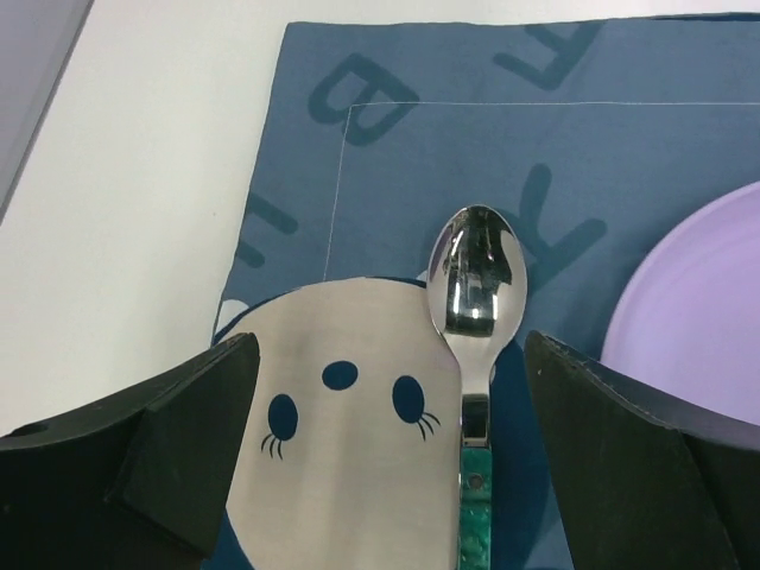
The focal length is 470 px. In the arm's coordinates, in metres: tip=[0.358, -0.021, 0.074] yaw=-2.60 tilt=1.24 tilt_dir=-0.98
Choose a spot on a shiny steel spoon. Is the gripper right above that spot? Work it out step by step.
Shiny steel spoon: at (476, 272)
Where the gripper would land: (407, 374)
Gap right in the image ≈ 0.031 m
Gap up in the image ≈ 0.038 m
Image right, in the arm's axes = (cos(yaw), sin(yaw)) = (cos(-2.60), sin(-2.60)) = (-0.857, -0.516)
Image up, in the arm's axes = (-sin(yaw), cos(yaw)) = (0.516, -0.857)
Move = gap right × image right + gap up × image up = 0.031 × (-0.857, -0.516) + 0.038 × (0.516, -0.857) = (-0.007, -0.049) m
Goal = tip + move = (0.358, -0.021) + (-0.007, -0.049) = (0.351, -0.070) m
Distance to move = √((-0.007)² + (-0.049)²) = 0.049 m
Lined up (within 0.02 m)? 0.049 ≥ 0.02, so no
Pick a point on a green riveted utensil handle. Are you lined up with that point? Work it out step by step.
Green riveted utensil handle: at (476, 457)
Where the gripper would land: (407, 374)
Gap right in the image ≈ 0.027 m
Gap up in the image ≈ -0.033 m
Image right, in the arm's axes = (cos(yaw), sin(yaw)) = (cos(-2.60), sin(-2.60)) = (-0.857, -0.516)
Image up, in the arm's axes = (-sin(yaw), cos(yaw)) = (0.516, -0.857)
Move = gap right × image right + gap up × image up = 0.027 × (-0.857, -0.516) + (-0.033) × (0.516, -0.857) = (-0.040, 0.014) m
Goal = tip + move = (0.358, -0.021) + (-0.040, 0.014) = (0.318, -0.007) m
Distance to move = √((-0.040)² + 0.014²) = 0.042 m
Lined up (within 0.02 m)? 0.042 ≥ 0.02, so no
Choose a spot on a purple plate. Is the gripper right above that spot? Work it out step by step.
Purple plate: at (684, 327)
Where the gripper would land: (407, 374)
Gap right in the image ≈ 0.111 m
Gap up in the image ≈ 0.015 m
Image right, in the arm's axes = (cos(yaw), sin(yaw)) = (cos(-2.60), sin(-2.60)) = (-0.857, -0.516)
Image up, in the arm's axes = (-sin(yaw), cos(yaw)) = (0.516, -0.857)
Move = gap right × image right + gap up × image up = 0.111 × (-0.857, -0.516) + 0.015 × (0.516, -0.857) = (-0.087, -0.070) m
Goal = tip + move = (0.358, -0.021) + (-0.087, -0.070) = (0.271, -0.091) m
Distance to move = √((-0.087)² + (-0.070)²) = 0.112 m
Lined up (within 0.02 m)? 0.112 ≥ 0.02, so no
